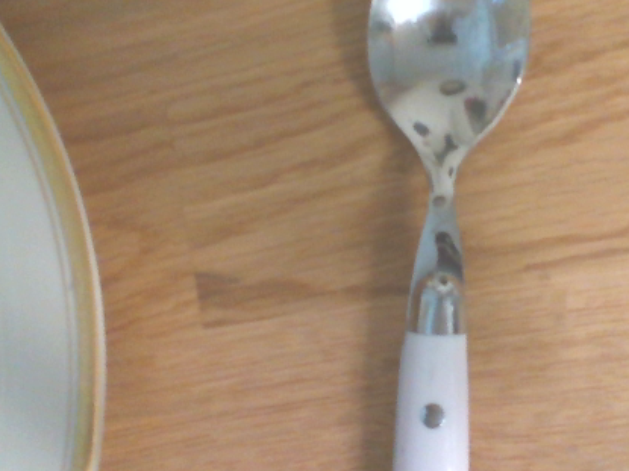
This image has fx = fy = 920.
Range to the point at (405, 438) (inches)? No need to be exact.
The depth at the point at (405, 438) is 7 in.
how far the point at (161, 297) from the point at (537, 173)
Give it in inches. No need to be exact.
A straight line from the point at (161, 297) to the point at (537, 173) would be 3 in long.
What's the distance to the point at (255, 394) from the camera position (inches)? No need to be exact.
Along the camera's viewing axis, the point at (255, 394) is 8 in out.
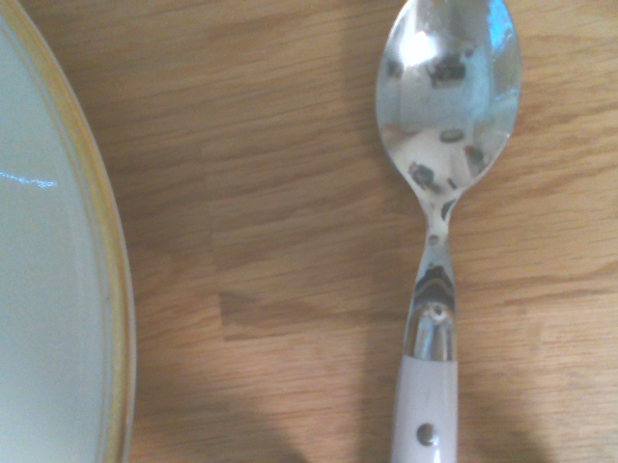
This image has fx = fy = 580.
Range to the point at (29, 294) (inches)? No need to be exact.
The depth at the point at (29, 294) is 5 in.
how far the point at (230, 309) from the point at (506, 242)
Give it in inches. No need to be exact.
A straight line from the point at (230, 309) to the point at (506, 242) would be 3 in long.
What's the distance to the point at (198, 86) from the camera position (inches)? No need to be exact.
Along the camera's viewing axis, the point at (198, 86) is 6 in out.
